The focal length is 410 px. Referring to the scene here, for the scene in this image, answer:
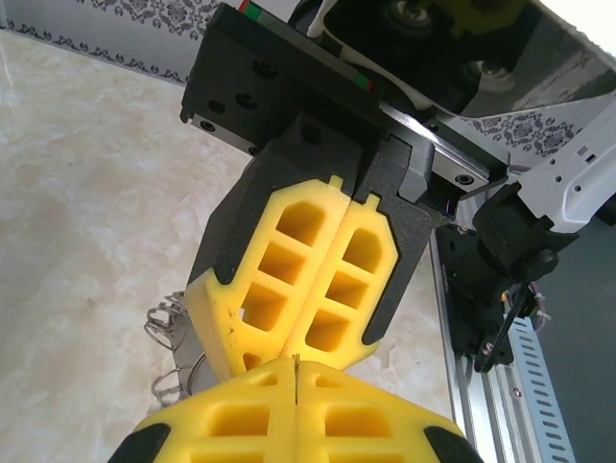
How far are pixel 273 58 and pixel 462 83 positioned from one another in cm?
4.5

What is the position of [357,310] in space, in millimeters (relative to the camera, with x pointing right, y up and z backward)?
(13, -21, -110)

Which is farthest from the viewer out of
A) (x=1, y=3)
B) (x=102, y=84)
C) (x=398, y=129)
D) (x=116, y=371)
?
(x=1, y=3)

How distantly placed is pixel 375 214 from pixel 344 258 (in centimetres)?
1.7

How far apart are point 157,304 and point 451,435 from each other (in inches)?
14.32

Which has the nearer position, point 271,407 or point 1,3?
point 271,407

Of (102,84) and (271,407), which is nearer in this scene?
(271,407)

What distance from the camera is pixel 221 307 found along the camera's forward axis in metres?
0.10

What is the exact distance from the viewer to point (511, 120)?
2.275 feet

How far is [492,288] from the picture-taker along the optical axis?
47.6cm

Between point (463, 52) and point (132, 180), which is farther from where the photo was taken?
point (132, 180)

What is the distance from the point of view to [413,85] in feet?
0.33

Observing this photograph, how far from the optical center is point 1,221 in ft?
1.28

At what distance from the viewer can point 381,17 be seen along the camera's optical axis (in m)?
0.08

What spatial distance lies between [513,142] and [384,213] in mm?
712

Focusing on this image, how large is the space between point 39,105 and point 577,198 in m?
0.61

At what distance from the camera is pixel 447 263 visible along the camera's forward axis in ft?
1.74

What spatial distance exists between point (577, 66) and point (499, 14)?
0.02 metres

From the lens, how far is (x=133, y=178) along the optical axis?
475 millimetres

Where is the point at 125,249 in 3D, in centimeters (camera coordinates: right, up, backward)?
(-18.6, -1.8, -41.2)

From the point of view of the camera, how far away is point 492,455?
15.35 inches

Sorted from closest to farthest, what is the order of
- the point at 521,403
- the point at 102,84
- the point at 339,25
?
the point at 339,25 → the point at 521,403 → the point at 102,84

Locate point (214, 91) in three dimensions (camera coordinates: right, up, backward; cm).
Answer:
(-2.8, 4.1, -12.0)
